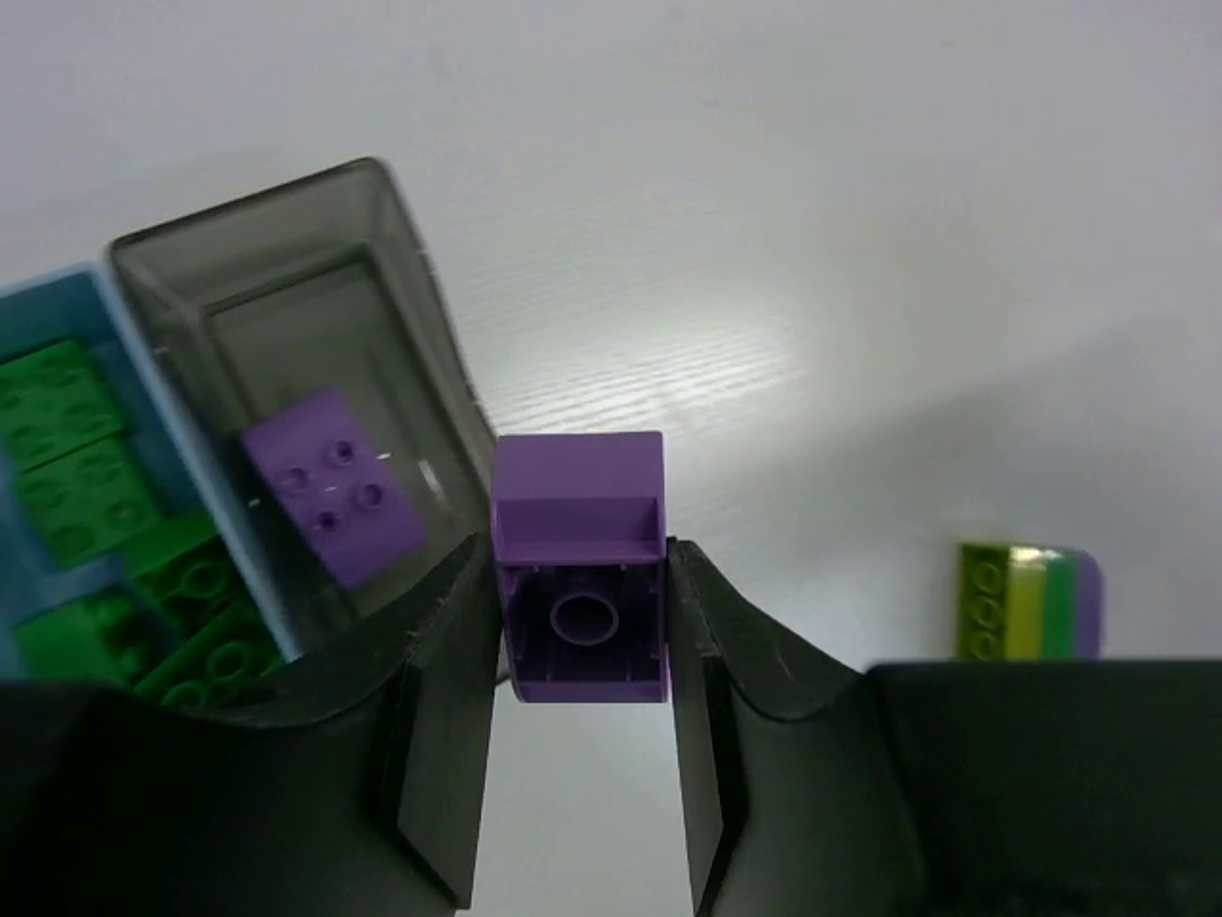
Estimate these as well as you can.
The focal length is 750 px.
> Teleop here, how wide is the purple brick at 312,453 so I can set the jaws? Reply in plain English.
The real-world width of the purple brick at 312,453 is close to 3.2 cm.
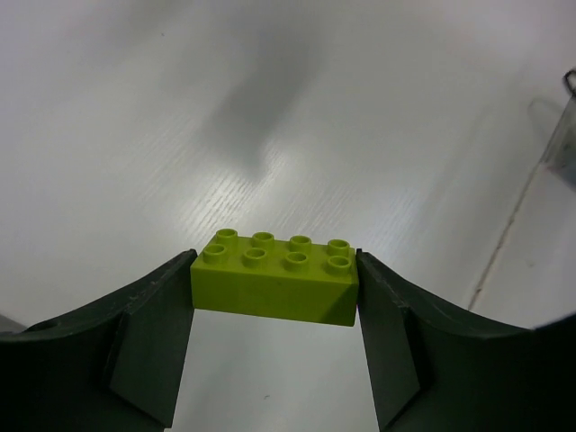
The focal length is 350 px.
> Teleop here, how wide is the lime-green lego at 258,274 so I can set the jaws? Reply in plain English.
The real-world width of the lime-green lego at 258,274 is close to 3.2 cm.
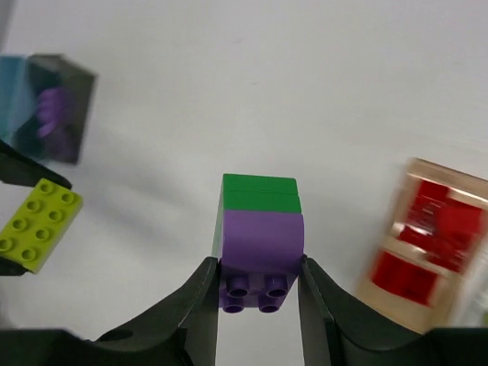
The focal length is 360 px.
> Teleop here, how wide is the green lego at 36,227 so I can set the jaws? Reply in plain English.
The real-world width of the green lego at 36,227 is close to 3.5 cm.
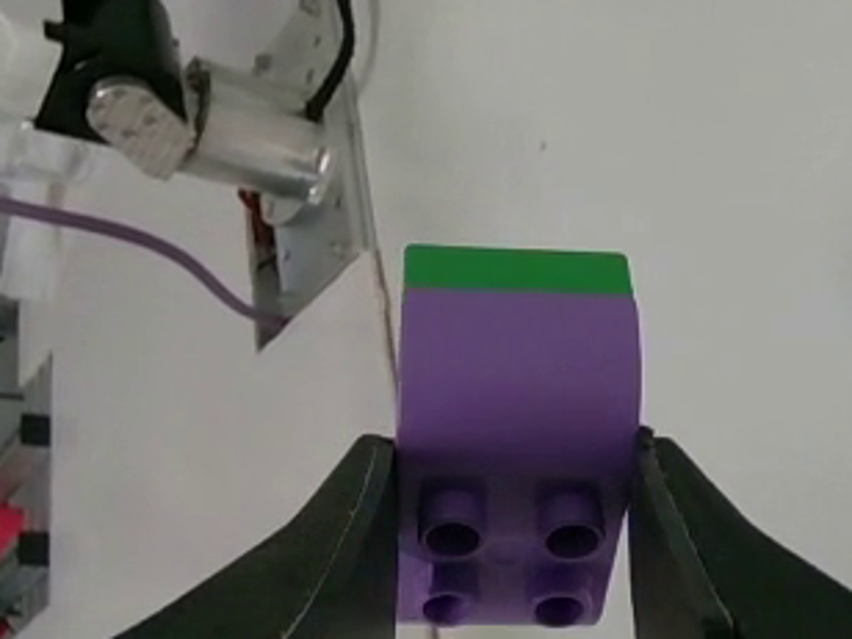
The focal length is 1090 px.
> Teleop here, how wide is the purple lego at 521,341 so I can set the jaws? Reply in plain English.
The real-world width of the purple lego at 521,341 is close to 3.1 cm.
